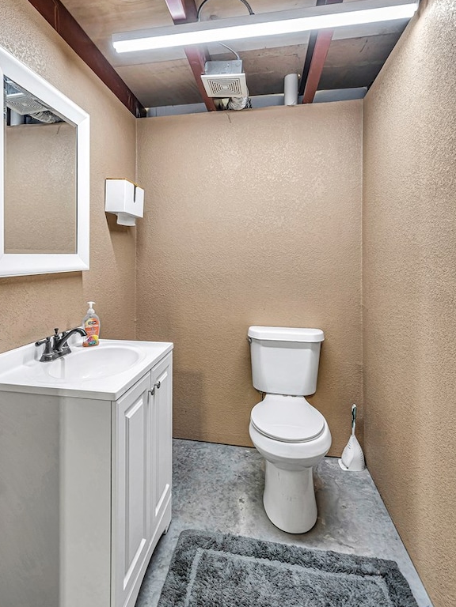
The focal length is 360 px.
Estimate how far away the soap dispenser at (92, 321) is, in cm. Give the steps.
Endpoints: (91, 301), (91, 346)
Physical size ≈ 22.3 cm
Size in the image = 346 − 301 = 45 px
Depth = focal length × physical size ÷ size in the image = 360 × 22.3 ÷ 45 = 178.4 cm
